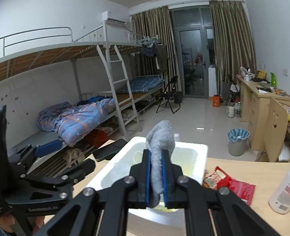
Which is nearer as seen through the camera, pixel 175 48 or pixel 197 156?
pixel 197 156

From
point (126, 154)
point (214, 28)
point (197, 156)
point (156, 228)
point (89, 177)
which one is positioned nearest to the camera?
point (156, 228)

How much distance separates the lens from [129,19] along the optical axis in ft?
10.935

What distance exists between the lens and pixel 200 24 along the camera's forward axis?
271.1 centimetres

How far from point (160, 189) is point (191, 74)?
3.782 m

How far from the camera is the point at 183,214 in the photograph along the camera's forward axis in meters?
0.128

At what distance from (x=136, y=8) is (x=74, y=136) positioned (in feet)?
13.298

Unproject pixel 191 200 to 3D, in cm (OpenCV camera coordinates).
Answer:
(2.3, 4.3, 5.7)

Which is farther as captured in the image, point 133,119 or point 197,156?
point 133,119

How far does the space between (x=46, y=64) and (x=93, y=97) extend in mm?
1082

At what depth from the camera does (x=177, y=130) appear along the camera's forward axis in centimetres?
210.8

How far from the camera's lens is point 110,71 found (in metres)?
1.746

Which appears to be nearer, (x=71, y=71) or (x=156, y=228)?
(x=156, y=228)

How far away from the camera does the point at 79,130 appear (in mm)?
1278

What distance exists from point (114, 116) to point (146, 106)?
874mm

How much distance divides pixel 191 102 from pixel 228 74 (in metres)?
1.198

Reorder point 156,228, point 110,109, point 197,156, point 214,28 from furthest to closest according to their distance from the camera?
point 214,28
point 110,109
point 197,156
point 156,228

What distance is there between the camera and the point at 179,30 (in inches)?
119.54

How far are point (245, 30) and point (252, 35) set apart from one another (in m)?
0.225

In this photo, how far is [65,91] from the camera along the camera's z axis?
2.147 m

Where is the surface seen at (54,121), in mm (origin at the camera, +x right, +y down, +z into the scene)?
(-1214, 45, 1498)

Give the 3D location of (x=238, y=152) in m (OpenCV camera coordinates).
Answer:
(1.086, 0.409, 1.263)

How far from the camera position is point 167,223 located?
0.400ft
